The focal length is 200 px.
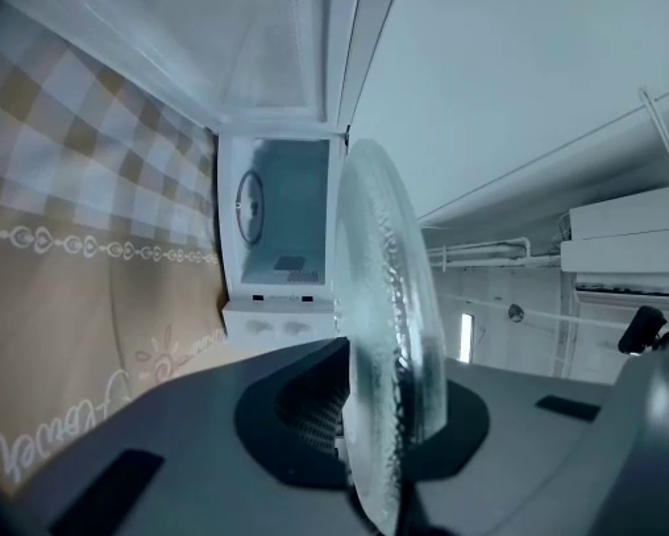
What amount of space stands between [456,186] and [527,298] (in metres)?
2.10

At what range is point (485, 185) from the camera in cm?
113.4

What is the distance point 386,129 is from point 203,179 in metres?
0.80

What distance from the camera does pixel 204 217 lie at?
0.32m

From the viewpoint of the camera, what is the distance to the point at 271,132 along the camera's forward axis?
11.11 inches

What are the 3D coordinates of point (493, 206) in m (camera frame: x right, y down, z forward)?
(1.578, -0.599, 1.559)

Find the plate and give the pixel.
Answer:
[391,310]

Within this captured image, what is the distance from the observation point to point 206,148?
28.2cm

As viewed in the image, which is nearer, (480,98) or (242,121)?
(242,121)

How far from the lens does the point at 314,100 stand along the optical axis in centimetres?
19.5

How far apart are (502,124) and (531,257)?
55.94 inches

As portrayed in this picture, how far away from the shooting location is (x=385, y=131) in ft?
2.49

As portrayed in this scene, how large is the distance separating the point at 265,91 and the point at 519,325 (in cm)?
348.2

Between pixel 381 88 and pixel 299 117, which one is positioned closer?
pixel 299 117

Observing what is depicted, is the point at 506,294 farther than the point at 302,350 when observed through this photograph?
Yes

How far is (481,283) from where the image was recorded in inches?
115.60

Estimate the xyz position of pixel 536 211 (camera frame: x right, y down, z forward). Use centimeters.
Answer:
(212.9, -56.1, 143.1)

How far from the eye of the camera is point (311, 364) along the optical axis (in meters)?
0.08
